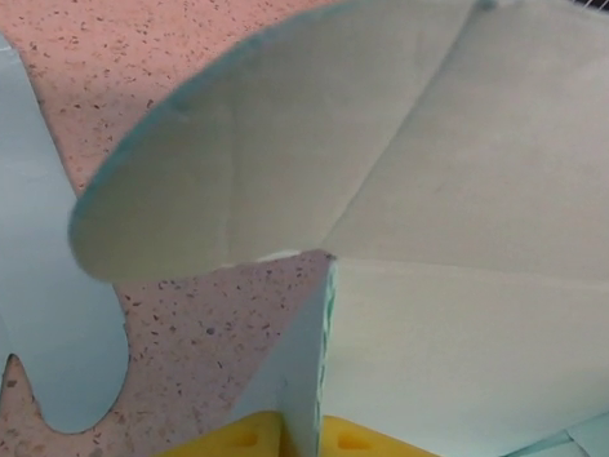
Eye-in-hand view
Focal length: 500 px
From the camera, how far is pixel (120, 45)?

Approx. 275 mm.

If you measured from the camera, how much farther would pixel (116, 69) be than pixel (569, 205)?

Approx. 198 mm.

Range to pixel (107, 84)?

Approx. 258 mm.

If I'm looking through this camera, how far away is pixel (266, 278)?

Approx. 229 mm.

Report the depth value at pixel (547, 260).

Approx. 79 mm.

From where this photo was taken, how far away is pixel (483, 265)?

Approx. 78 mm.

Find the real distance, not the image one, between pixel (120, 45) and pixel (116, 69).

Approx. 18 mm.

